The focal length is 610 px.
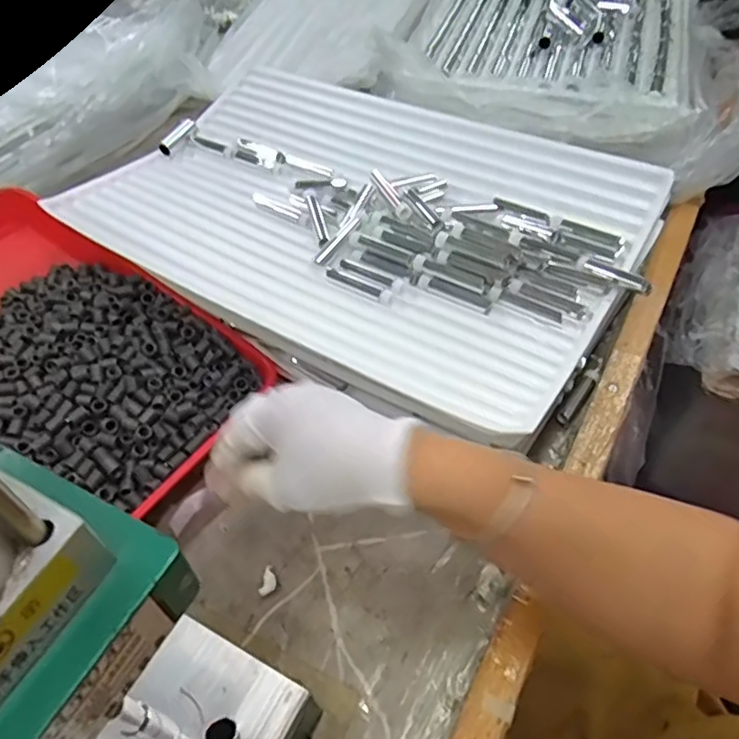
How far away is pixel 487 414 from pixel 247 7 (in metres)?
0.99

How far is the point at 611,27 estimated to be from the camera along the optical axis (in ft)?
2.48

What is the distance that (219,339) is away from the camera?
55.1 cm

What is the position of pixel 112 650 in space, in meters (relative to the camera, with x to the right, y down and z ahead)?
(-0.077, 0.084, 0.182)

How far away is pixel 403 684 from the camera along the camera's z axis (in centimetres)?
40.1

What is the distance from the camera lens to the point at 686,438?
3.080ft

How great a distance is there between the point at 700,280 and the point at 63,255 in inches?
33.49

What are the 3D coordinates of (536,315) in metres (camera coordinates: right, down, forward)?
(0.134, -0.044, 0.487)

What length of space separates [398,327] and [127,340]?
245 mm

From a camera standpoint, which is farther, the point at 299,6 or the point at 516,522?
the point at 299,6

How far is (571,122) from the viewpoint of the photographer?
659mm

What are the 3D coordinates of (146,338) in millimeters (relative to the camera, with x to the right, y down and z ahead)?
(-201, -28, 547)

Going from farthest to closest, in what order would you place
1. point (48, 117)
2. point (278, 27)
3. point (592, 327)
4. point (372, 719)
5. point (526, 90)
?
point (278, 27) → point (48, 117) → point (526, 90) → point (592, 327) → point (372, 719)

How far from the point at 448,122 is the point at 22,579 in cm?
58.6

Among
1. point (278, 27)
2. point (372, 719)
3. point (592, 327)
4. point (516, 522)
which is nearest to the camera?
point (516, 522)

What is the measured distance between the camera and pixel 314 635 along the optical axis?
0.42 m

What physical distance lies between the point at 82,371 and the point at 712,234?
37.19 inches

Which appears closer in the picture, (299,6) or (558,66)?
(558,66)

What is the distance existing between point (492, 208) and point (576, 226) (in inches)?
2.97

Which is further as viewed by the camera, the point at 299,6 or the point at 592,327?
the point at 299,6

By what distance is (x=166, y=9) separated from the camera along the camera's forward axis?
0.92m

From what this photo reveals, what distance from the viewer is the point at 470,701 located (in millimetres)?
374

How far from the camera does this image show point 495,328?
1.564 feet
